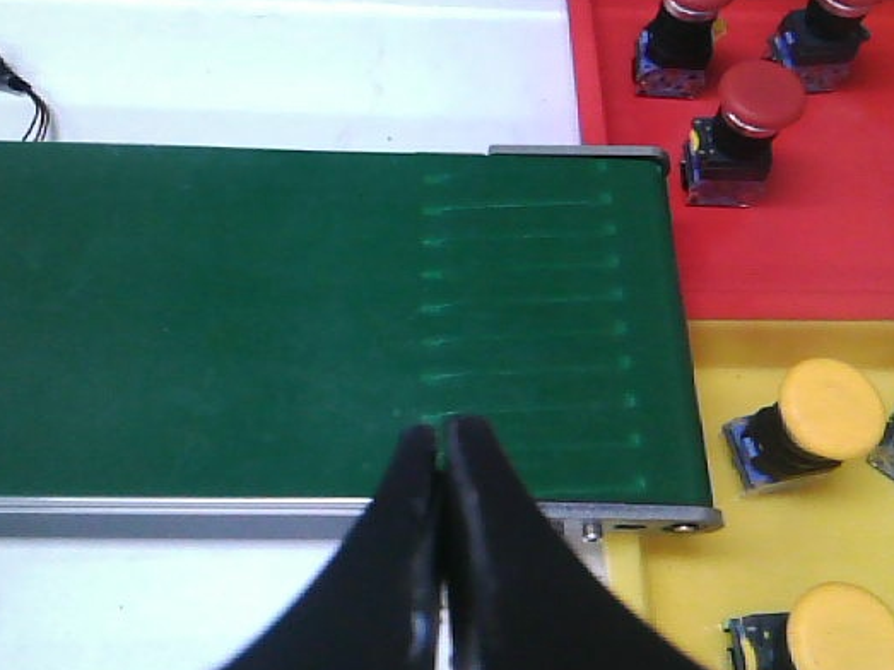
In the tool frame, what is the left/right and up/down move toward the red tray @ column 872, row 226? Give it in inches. 8.4 in to the right, 2.5 in down
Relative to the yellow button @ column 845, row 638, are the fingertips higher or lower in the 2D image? higher
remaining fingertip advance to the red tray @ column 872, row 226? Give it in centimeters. about 31.3 cm
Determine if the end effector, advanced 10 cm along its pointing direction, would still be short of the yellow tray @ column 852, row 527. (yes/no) yes
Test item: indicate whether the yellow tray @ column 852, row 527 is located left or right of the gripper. right
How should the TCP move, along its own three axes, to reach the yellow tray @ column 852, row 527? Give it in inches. 6.7 in to the right, 6.4 in down, 7.9 in forward
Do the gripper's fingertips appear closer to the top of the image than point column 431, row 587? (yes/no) yes
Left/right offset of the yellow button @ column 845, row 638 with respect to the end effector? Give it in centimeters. 12.5 cm to the right
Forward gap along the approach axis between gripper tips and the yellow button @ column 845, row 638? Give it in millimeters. about 114 mm
